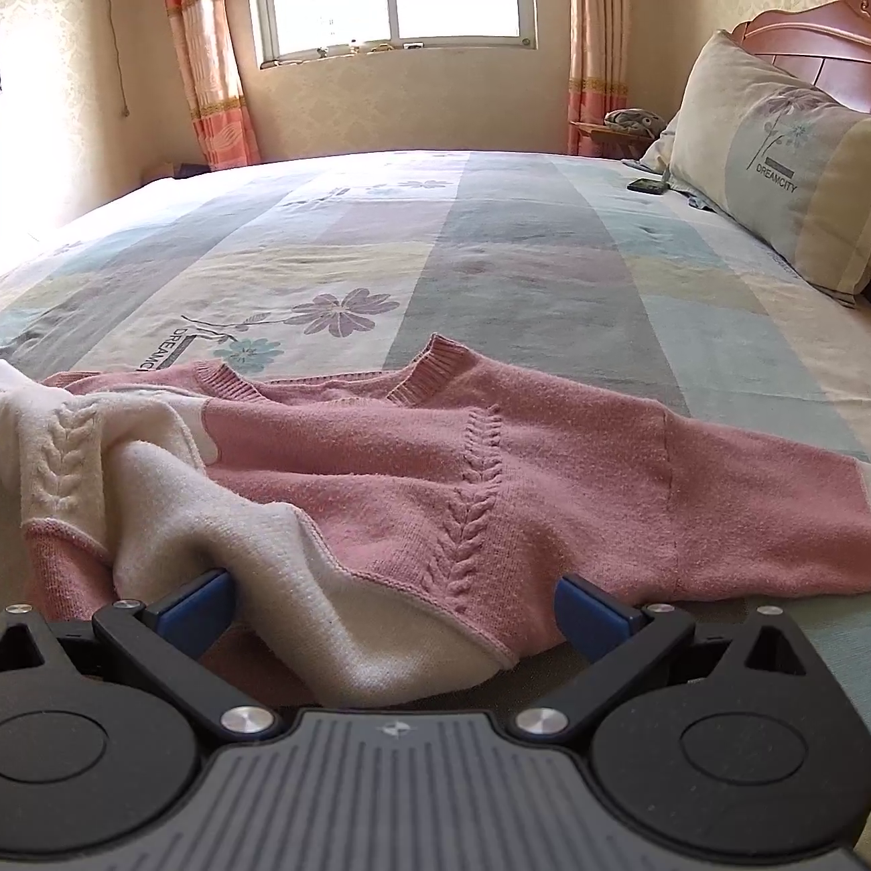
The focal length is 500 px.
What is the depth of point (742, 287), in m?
0.496
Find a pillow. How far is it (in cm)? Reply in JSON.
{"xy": [735, 122], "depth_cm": 59.0}
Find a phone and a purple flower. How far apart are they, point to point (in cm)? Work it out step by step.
Phone: at (646, 185), depth ≈ 94.3 cm
Purple flower: at (344, 319), depth ≈ 47.2 cm
Offset across the image ≈ 82.0 cm
Depth offset = 94.3 − 47.2 = 47.1 cm
Straight-line distance = √(offset across the image² + depth offset²) = √(82.0² + 47.1²) = 94.6 cm
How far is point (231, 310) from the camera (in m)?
0.518
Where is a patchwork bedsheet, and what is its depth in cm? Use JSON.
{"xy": [329, 264], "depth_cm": 58.5}
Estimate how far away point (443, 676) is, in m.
0.164
